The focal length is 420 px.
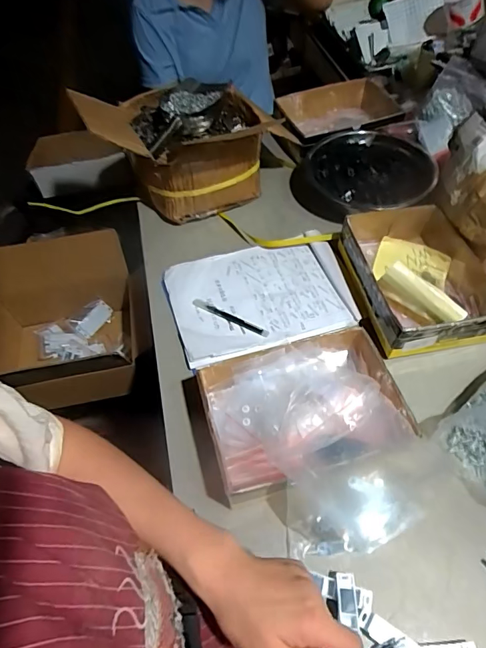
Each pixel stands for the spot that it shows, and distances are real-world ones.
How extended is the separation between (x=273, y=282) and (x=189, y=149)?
10.45 inches

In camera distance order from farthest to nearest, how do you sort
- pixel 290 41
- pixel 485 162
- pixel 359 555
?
pixel 290 41, pixel 485 162, pixel 359 555

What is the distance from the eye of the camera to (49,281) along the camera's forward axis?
933mm

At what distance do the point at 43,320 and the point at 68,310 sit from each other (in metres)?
0.068

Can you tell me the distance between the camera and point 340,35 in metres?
1.249

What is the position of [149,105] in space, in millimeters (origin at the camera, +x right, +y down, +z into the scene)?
(-186, -432, 836)

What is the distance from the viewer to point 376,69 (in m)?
1.160

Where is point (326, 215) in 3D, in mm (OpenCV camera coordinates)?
(165, -215, 838)

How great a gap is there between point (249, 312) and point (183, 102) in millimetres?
453

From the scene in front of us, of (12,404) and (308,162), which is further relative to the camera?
(308,162)

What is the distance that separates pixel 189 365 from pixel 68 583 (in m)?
0.408

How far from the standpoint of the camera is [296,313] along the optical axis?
0.691 m

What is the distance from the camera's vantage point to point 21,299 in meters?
0.955

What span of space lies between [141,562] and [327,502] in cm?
26.5

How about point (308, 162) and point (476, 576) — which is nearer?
point (476, 576)

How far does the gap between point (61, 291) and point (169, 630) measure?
0.801 metres

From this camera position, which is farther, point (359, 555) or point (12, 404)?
point (359, 555)

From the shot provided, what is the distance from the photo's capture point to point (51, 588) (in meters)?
0.237

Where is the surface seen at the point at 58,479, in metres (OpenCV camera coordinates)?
(-0.130, 0.110, 0.298)

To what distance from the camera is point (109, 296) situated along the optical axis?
0.987 metres

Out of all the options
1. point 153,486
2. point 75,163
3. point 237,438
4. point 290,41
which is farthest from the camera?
point 290,41

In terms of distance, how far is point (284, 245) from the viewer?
0.776 metres

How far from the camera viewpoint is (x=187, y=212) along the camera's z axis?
2.690ft
